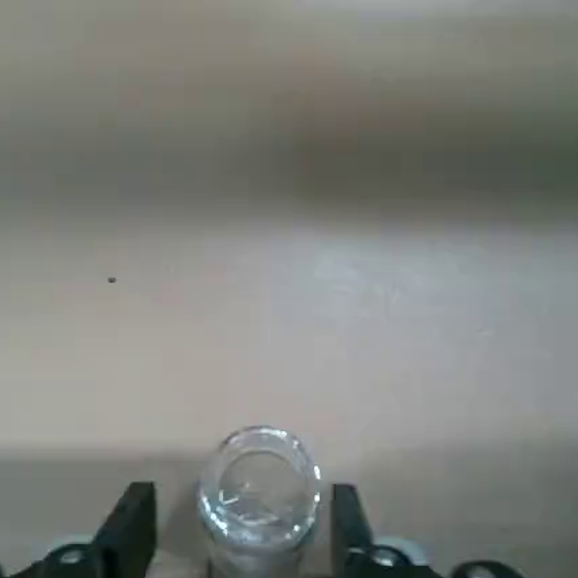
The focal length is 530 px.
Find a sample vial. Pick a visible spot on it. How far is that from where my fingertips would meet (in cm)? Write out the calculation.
Where the fingertips would meet: pixel (245, 505), depth ≈ 15.6 cm
Sample vial: pixel (257, 521), depth ≈ 12.2 cm
Ahead = object depth − fingertip depth = 12.2 − 15.6 = -3.4 cm
Right of the fingertips ≈ 0.5 cm
Down from the fingertips ≈ -0.7 cm
Total distance = √(ahead² + right² + down²) = √((-3.4)² + 0.5² + (-0.7)²) = 3.5 cm
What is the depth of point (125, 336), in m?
0.204
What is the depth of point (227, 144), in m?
0.273
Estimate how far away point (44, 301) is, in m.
0.212
